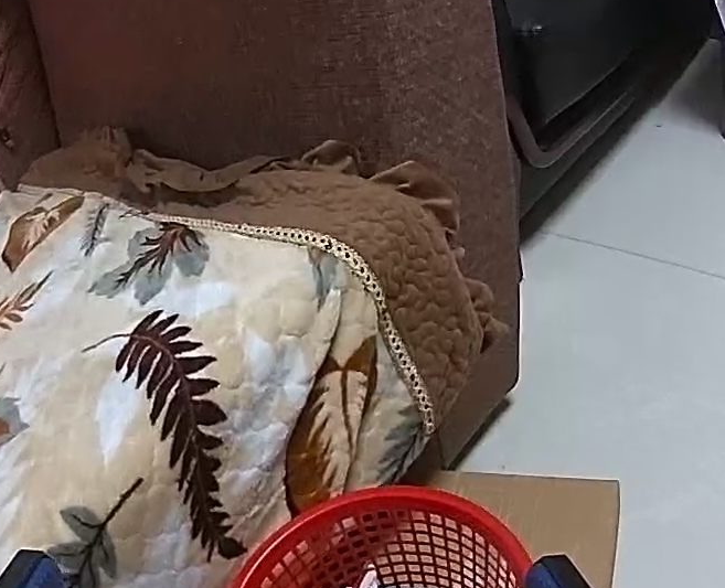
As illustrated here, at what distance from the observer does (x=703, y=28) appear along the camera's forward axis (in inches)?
74.88

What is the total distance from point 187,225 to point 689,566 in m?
0.69

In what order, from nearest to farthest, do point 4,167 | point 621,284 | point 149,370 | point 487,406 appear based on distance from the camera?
point 149,370 < point 487,406 < point 4,167 < point 621,284

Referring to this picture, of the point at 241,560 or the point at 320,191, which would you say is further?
the point at 320,191

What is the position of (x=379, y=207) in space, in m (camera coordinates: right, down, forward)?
(0.014, -0.073, 0.571)

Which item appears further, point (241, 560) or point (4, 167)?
point (4, 167)

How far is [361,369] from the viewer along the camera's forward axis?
1.706 feet

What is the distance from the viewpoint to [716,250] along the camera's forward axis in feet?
3.88

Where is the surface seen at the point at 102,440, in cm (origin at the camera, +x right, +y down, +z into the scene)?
(-17.0, 9.4, 41.2)

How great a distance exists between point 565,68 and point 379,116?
655mm

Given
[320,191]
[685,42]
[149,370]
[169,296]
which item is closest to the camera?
[149,370]

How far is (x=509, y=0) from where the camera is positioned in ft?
3.76

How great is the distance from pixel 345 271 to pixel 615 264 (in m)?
0.79

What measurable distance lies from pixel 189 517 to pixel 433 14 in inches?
18.64

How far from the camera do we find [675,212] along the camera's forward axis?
1.29 meters

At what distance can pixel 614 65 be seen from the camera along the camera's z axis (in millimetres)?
1290

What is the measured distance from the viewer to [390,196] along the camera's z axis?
58.2cm

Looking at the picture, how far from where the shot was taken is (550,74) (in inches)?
41.37

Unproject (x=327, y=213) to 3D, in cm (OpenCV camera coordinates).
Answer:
(-2.9, -6.8, 56.8)

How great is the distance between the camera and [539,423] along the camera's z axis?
2.945 feet

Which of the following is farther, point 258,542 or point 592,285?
point 592,285

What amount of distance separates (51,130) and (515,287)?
0.77m

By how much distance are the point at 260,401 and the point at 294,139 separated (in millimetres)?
307
